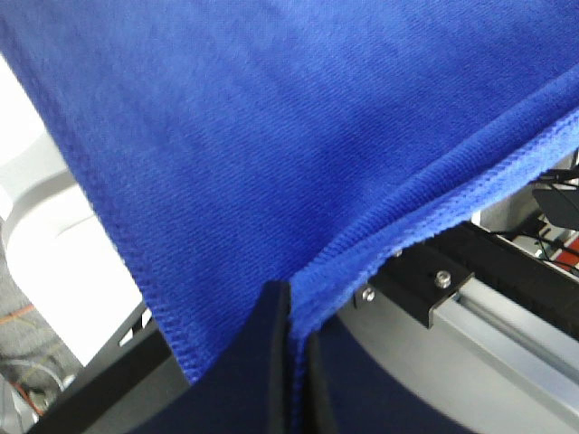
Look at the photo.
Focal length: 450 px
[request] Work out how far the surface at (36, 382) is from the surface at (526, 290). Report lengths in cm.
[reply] About 155 cm apart.
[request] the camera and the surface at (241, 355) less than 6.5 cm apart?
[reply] Nope
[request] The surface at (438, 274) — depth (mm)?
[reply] Depth: 296 mm.
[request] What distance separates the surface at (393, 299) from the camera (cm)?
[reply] 31 cm.
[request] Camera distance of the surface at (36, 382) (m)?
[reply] 1.44 m from the camera.
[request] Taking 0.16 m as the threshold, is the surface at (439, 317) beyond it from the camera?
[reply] Yep
